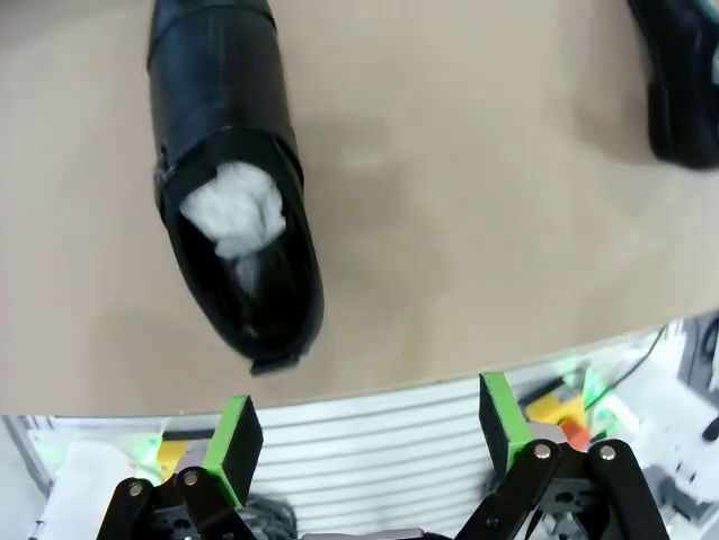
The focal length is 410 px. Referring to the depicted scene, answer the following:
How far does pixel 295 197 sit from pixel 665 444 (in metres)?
0.565

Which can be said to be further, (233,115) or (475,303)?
(475,303)

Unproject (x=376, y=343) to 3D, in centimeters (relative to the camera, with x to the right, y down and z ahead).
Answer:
(1.3, 5.7, 31.3)

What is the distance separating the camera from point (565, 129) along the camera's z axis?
289 millimetres

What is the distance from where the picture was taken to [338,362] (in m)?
0.313

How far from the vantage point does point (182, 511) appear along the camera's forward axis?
0.086 meters

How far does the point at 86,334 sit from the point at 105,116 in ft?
0.555

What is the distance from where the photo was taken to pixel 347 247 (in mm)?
289

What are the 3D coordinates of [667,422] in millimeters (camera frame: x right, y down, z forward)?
(422, 206, 419)

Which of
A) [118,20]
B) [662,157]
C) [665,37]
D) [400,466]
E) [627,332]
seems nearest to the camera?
[118,20]

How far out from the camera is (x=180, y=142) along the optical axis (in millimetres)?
179

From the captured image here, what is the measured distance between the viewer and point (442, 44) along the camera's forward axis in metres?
0.258

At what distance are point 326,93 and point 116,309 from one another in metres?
0.221

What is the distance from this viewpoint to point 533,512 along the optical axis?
76mm

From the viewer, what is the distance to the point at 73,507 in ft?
1.111

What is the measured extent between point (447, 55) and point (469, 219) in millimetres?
122

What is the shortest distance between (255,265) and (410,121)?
153 millimetres

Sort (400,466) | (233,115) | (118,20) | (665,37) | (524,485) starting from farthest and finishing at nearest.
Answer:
1. (400,466)
2. (665,37)
3. (118,20)
4. (233,115)
5. (524,485)

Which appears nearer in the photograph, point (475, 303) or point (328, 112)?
point (328, 112)

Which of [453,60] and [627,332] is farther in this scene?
[627,332]

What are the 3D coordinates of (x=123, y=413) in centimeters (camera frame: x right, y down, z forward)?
(-20.4, 12.3, 29.8)

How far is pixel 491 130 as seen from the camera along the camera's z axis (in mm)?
281

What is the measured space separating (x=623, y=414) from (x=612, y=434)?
41 mm
